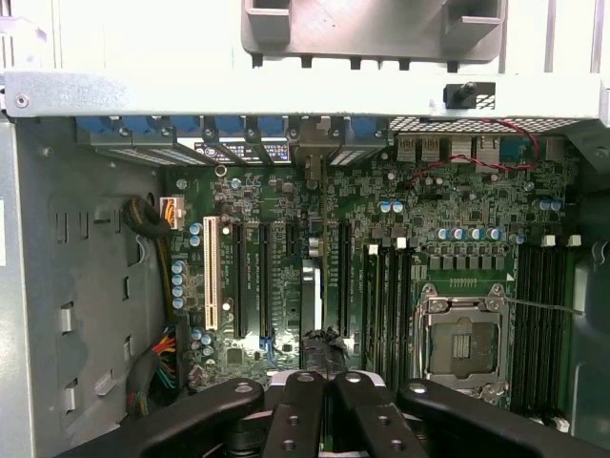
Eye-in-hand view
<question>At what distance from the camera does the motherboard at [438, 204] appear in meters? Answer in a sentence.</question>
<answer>It's 0.292 m away.</answer>
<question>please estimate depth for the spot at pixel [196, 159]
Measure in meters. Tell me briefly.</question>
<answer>0.250 m from the camera.</answer>
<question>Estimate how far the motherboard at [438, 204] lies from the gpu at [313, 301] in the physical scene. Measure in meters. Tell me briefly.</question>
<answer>About 0.135 m, straight-line.</answer>
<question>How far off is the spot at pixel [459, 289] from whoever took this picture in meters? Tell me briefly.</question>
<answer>Close to 0.298 m.</answer>
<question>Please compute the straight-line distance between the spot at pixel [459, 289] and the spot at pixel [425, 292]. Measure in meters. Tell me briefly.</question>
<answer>Roughly 0.028 m in a straight line.</answer>
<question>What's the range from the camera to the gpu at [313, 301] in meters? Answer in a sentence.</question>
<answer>The depth is 0.227 m.</answer>
